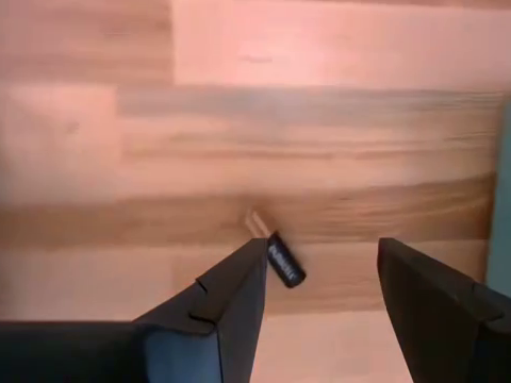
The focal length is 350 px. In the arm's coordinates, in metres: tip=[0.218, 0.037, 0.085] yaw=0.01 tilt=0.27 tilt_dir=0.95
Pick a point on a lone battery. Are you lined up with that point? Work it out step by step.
Lone battery: pixel (279, 256)
Going straight down, the gripper lands at: (281, 211)
Gap right in the image ~ -0.003 m
Gap up in the image ~ -0.022 m
Image right, in the arm's axes = (cos(yaw), sin(yaw)) = (cos(0.01), sin(0.01)) = (1.000, 0.010)
Image up, in the arm's axes = (-sin(yaw), cos(yaw)) = (-0.010, 1.000)
Move = gap right * image right + gap up * image up = -0.003 * (1.000, 0.010) + (-0.022) * (-0.010, 1.000) = (-0.003, -0.022) m
Target = tip + move = (0.218, 0.037) + (-0.003, -0.022) = (0.215, 0.015) m
Distance to move = sqrt((-0.003)**2 + (-0.022)**2) = 0.022 m
Lined up (within 0.02 m)? 0.022 >= 0.02, so no
